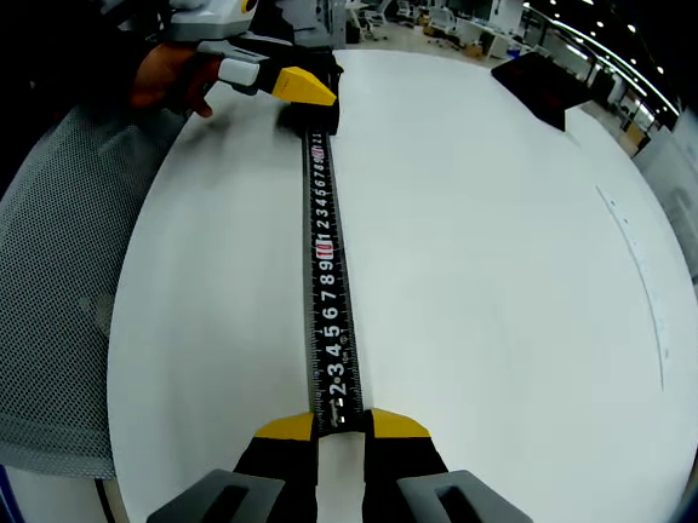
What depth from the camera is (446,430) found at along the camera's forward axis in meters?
0.11

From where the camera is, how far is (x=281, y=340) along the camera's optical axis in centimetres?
13.8

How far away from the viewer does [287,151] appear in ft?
0.72

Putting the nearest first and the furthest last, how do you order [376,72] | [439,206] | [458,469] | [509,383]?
1. [458,469]
2. [509,383]
3. [439,206]
4. [376,72]

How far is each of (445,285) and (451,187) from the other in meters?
0.09

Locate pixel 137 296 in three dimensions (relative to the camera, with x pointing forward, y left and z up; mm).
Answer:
(149, 164, -22)

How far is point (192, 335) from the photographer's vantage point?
13.8 cm

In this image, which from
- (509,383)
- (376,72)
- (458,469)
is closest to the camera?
(458,469)

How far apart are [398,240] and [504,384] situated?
0.388 ft

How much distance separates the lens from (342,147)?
8.65 inches

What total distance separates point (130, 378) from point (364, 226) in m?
0.20

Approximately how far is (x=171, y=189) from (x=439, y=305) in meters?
0.26

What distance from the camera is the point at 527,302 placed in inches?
5.89

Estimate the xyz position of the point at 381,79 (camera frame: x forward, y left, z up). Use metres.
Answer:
(0.307, -0.048, 0.270)

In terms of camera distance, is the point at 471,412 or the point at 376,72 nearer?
the point at 471,412

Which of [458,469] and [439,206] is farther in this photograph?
[439,206]

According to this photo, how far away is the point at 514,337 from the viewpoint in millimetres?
138

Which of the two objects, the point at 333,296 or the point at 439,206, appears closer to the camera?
the point at 333,296

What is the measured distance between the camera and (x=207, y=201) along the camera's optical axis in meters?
0.19

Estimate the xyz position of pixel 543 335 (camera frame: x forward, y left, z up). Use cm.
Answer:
(13.8, -13.8, -4.8)

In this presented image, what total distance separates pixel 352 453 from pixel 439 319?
3.63 inches

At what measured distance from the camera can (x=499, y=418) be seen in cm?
11.4

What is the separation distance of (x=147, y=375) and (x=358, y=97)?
351 mm
